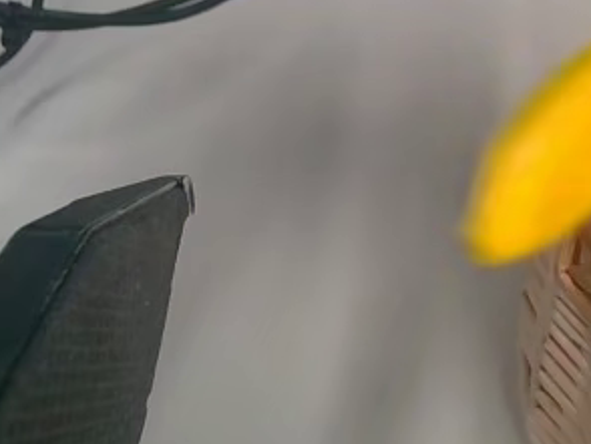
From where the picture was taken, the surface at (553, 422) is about 0.243 meters away.
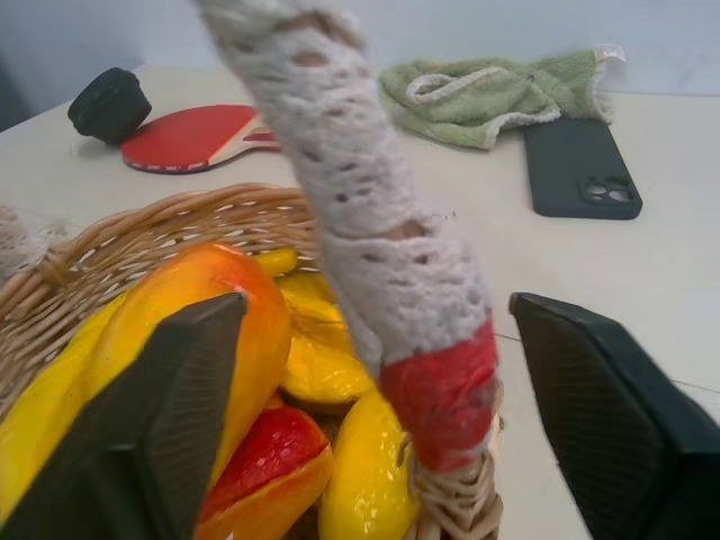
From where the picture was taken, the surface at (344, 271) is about 0.070 meters away.
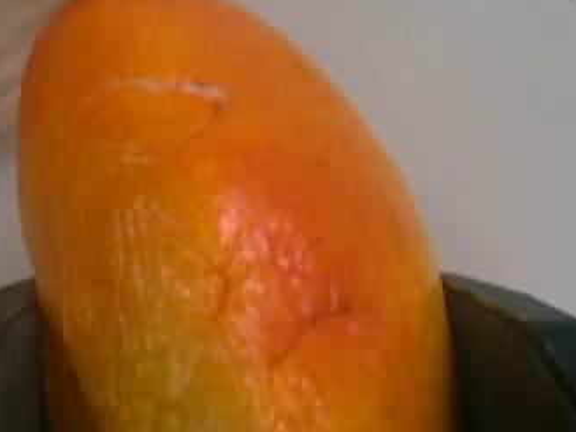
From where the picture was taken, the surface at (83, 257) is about 0.072 meters away.
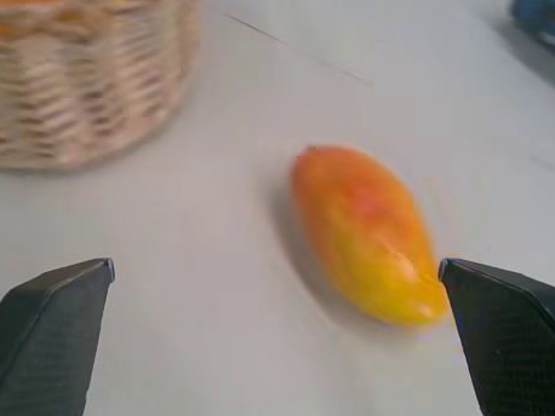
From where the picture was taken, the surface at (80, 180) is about 0.263 meters away.
